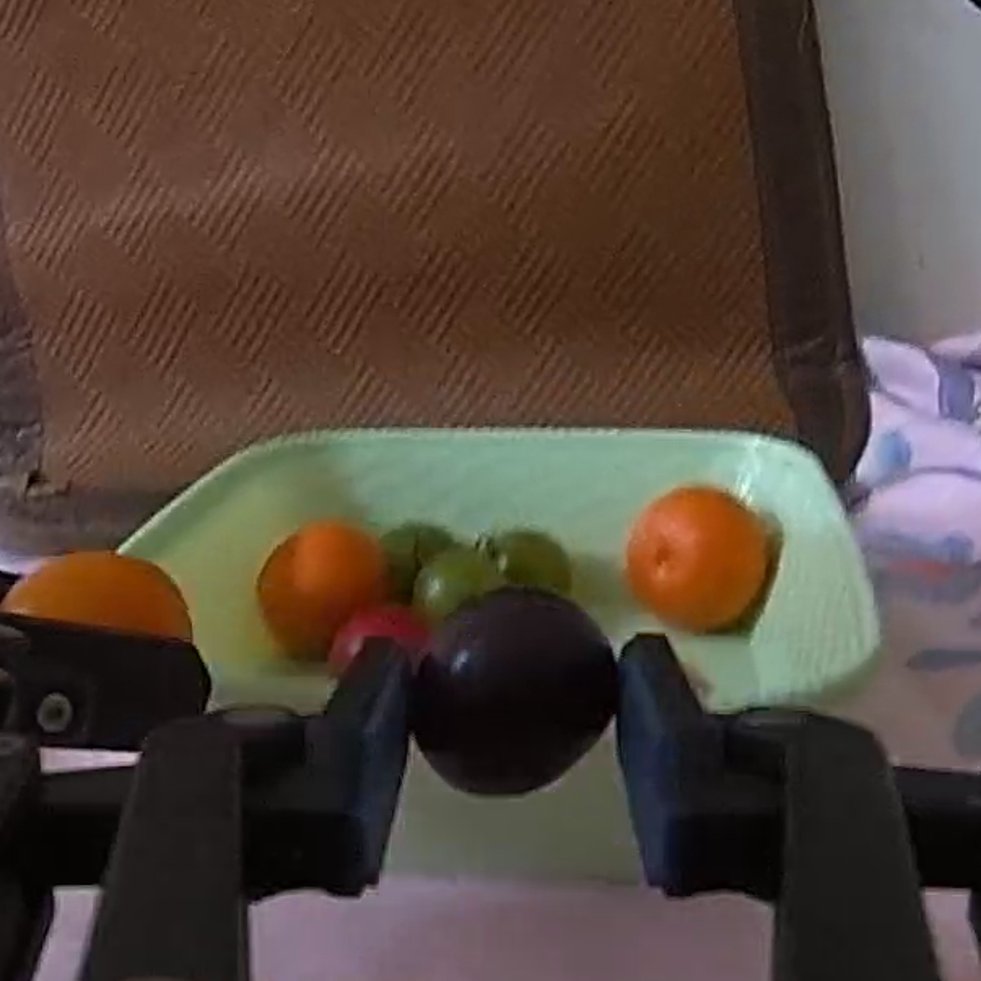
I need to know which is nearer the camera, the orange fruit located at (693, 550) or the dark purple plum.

The dark purple plum

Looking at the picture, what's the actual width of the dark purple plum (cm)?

~2.5 cm

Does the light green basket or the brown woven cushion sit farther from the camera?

The brown woven cushion

